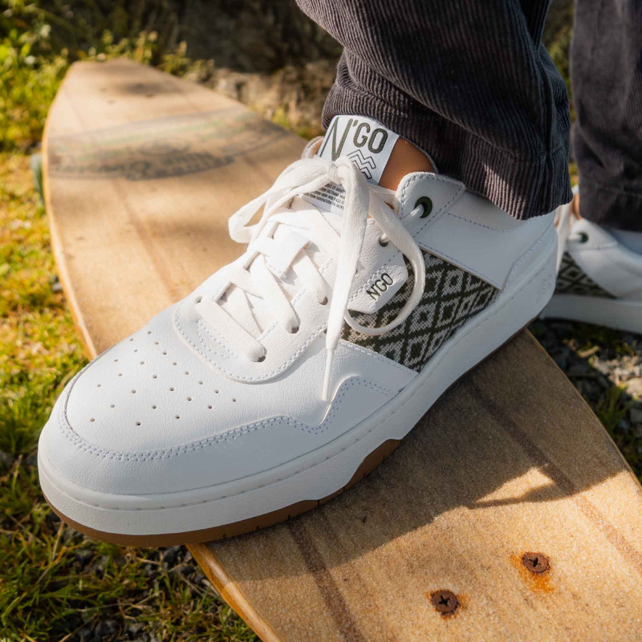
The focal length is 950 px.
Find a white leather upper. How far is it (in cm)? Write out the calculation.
Pixel: (274, 398)
Opposite edges: (65, 474), (550, 217)
Span in the image = sqrt((550 - 65)^2 + (474 - 217)^2) = 549 px
True span ≈ 24.9 cm
Distance from the camera = focal length * true span / span in the image = 950 * 24.9 / 549 = 43.1 cm
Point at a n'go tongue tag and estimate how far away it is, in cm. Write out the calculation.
Pixel: (357, 150)
Opposite edges: (318, 208), (375, 120)
Span in the image = sqrt((375 - 318)^2 + (208 - 120)^2) = 105 px
True span ≈ 4.9 cm
Distance from the camera = focal length * true span / span in the image = 950 * 4.9 / 105 = 44.3 cm
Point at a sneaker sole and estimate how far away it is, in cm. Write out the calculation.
Pixel: (315, 464)
Opposite edges: (103, 540), (552, 291)
Span in the image = sqrt((552 - 103)^2 + (540 - 291)^2) = 513 px
True span ≈ 23.5 cm
Distance from the camera = focal length * true span / span in the image = 950 * 23.5 / 513 = 43.5 cm
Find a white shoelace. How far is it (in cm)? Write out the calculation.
Pixel: (299, 262)
Opposite edges: (225, 337), (381, 188)
Span in the image = sqrt((381 - 225)^2 + (337 - 188)^2) = 216 px
True span ≈ 10.0 cm
Distance from the camera = focal length * true span / span in the image = 950 * 10.0 / 216 = 44.0 cm
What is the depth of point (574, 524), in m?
0.446
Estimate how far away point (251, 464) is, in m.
0.418
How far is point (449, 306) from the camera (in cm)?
45.7
